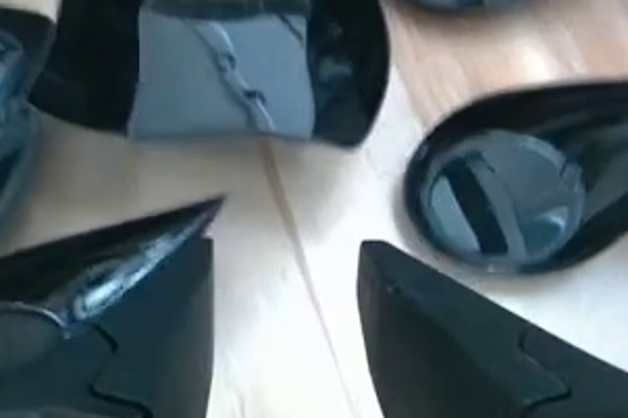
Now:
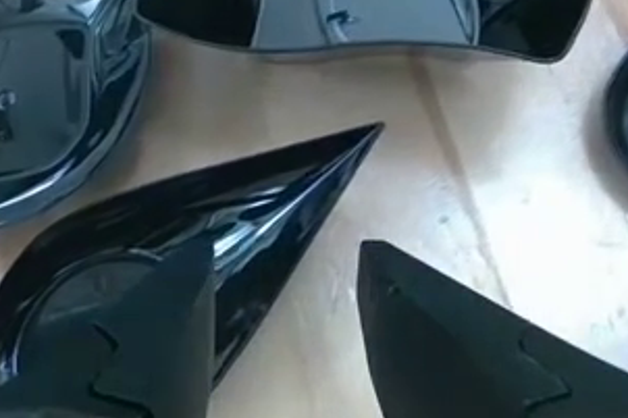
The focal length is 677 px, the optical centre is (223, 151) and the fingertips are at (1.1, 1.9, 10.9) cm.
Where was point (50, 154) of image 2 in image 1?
out of view
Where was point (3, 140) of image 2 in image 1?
out of view
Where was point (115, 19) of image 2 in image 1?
[7, 104]
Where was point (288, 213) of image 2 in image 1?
[153, 268]
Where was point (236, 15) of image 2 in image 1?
[113, 103]
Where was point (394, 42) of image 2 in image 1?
[246, 129]
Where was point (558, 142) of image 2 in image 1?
[371, 211]
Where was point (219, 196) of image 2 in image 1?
[95, 254]
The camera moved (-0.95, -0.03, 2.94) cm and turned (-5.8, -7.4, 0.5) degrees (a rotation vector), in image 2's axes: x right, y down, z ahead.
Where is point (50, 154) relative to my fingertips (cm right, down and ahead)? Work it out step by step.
Same point in image 1: out of view, so can't triangulate
Depth ≈ 15.9 cm
Right of the camera = (x - centre x) * depth / focal length = (50 - 223) * 15.9 / 677 = -4.1 cm
Down from the camera = (y - centre y) * depth / focal length = (154 - 151) * 15.9 / 677 = 0.1 cm
Offset = (right, down, depth) - fingertips = (-4.1, 0.1, 15.9) - (1.1, 1.9, 10.9) = (-5.2, -1.8, 5.0) cm
Between the fingers? no
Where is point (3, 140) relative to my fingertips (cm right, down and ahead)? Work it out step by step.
Same point in image 1: out of view, so can't triangulate
Depth ≈ 16.3 cm
Right of the camera = (x - centre x) * depth / focal length = (3 - 223) * 16.3 / 677 = -5.3 cm
Down from the camera = (y - centre y) * depth / focal length = (140 - 151) * 16.3 / 677 = -0.3 cm
Offset = (right, down, depth) - fingertips = (-5.3, -0.3, 16.3) - (1.1, 1.9, 10.9) = (-6.4, -2.2, 5.4) cm
Between the fingers? no
